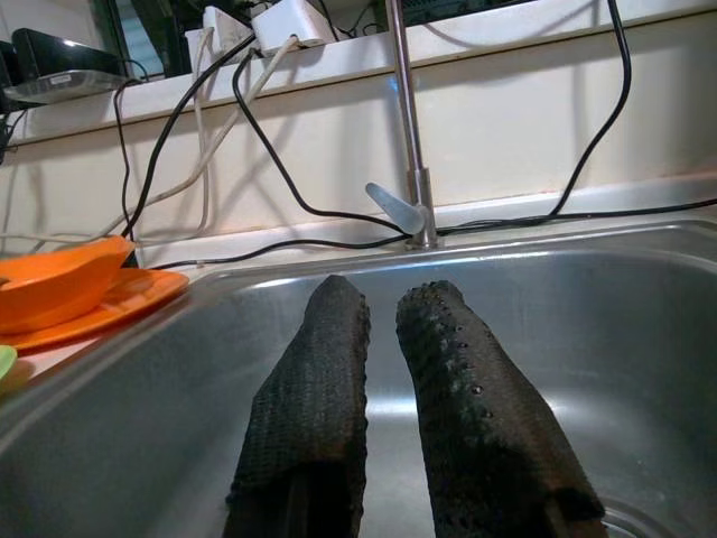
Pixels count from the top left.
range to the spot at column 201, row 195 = 23.2 in.
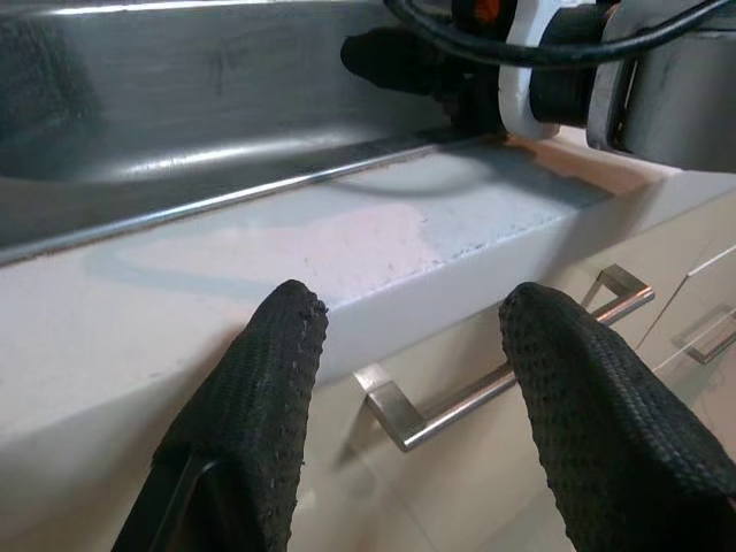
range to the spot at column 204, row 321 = 4.9 in.
